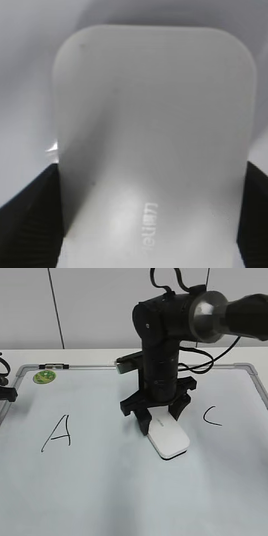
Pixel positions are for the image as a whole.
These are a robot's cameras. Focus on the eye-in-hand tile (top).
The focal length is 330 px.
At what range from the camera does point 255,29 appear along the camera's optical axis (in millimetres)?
131

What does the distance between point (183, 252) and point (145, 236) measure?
1.5 cm

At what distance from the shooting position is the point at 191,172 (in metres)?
0.105

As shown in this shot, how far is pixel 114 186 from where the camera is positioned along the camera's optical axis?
0.109m

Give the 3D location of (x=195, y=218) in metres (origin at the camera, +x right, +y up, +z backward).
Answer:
(0.021, -0.028, -0.110)

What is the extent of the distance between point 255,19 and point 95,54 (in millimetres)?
73

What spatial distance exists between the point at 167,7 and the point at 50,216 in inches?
3.44

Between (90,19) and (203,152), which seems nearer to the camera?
(203,152)

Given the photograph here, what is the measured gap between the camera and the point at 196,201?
0.355ft

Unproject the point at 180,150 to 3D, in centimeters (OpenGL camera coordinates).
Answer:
(1.5, -0.5, -10.3)

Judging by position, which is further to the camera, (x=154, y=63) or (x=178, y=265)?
(x=178, y=265)

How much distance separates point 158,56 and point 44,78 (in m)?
0.064

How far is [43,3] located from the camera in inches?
4.97

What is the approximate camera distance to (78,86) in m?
0.100

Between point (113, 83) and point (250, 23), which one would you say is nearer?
point (113, 83)

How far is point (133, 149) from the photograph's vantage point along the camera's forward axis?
10.4 cm

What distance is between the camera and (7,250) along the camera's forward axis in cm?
7.3
